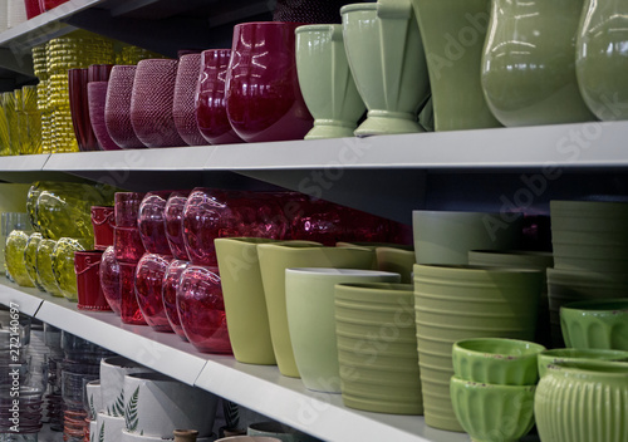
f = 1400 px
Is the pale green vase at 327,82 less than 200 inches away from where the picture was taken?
yes
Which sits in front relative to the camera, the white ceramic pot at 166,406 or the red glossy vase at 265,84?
the red glossy vase
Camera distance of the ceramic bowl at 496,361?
152.6 centimetres
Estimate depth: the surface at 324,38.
189.6 centimetres
